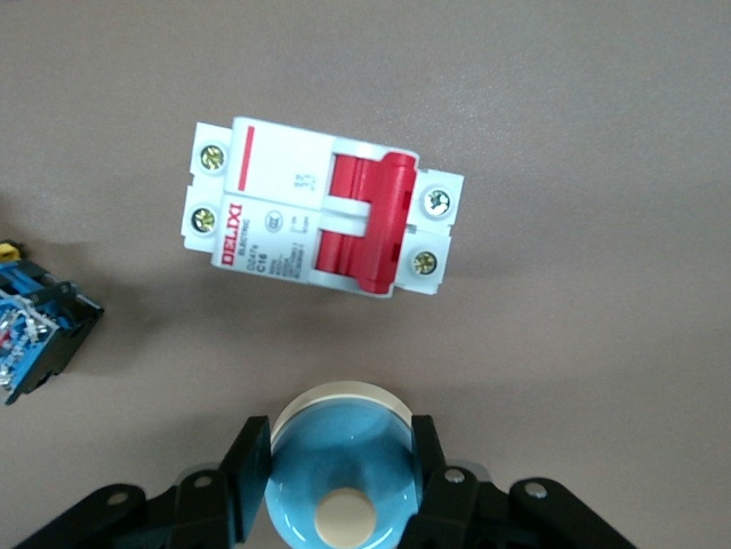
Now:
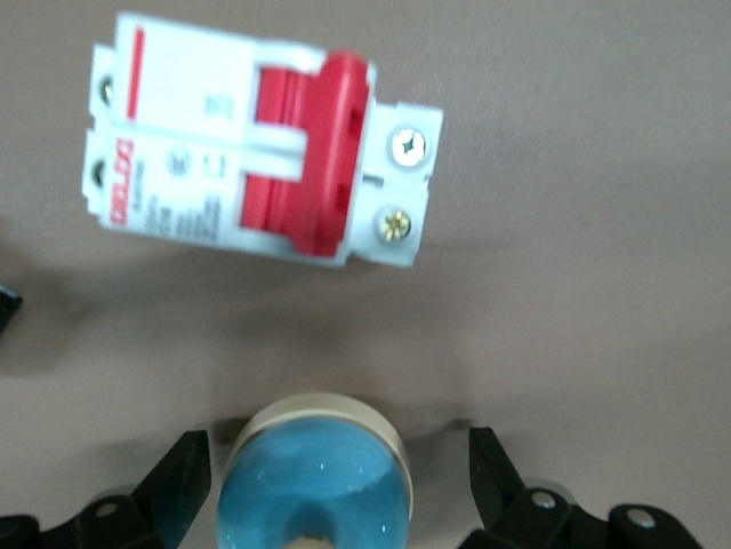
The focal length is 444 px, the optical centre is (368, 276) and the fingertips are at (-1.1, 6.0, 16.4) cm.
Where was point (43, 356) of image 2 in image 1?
[120, 357]
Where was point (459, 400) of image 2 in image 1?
[467, 388]
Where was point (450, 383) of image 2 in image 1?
[460, 378]
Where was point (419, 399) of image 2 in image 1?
[434, 390]
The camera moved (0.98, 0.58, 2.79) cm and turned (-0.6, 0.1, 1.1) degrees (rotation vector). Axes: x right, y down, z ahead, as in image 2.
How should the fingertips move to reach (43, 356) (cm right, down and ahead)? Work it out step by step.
Same point in image 1: (120, 357)
Lens distortion: small
Corrected for the turn = (120, 357) rotated by (0.6, -0.1, -1.1) degrees = (121, 357)
Parallax in x = 121 − 43 = 78 px
Pixels from centre = 121 − 368 = -247 px
Depth = (focal length × move right − pixels from centre × move ahead) ÷ parallax = (444 × 0.98 − (-247) × 2.79) ÷ 78 = (435.12 − (-689.13)) ÷ 78 = 1124.25 ÷ 78 = 14.4 cm
Right of the camera ≈ -10.7 cm
Down from the camera ≈ 2.6 cm
Offset = (right, down, depth) − fingertips = (-10.7, 2.6, 14.4) − (-1.1, 6.0, 16.4) = (-9.6, -3.4, -2.0) cm
Between the fingers? no
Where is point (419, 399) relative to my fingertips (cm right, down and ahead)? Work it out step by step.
Same point in image 1: (434, 390)
Lens distortion: small
Corrected for the turn = (434, 390) rotated by (0.6, -0.1, -1.1) degrees = (435, 384)
Parallax in x = 435 − 419 = 16 px
Pixels from centre = 435 − 368 = 67 px
Depth = (focal length × move right − pixels from centre × move ahead) ÷ parallax = (444 × 0.98 − 67 × 2.79) ÷ 16 = (435.12 − 186.93) ÷ 16 = 248.19 ÷ 16 = 15.5 cm
Right of the camera = (x − centre x) × depth ÷ focal length = (419 − 368) × 15.5 ÷ 444 = 1.8 cm
Down from the camera = (y − centre y) × depth ÷ focal length = (399 − 276) × 15.5 ÷ 444 = 4.3 cm
Offset = (right, down, depth) − fingertips = (1.8, 4.3, 15.5) − (-1.1, 6.0, 16.4) = (2.9, -1.7, -0.9) cm
Between the fingers? maybe
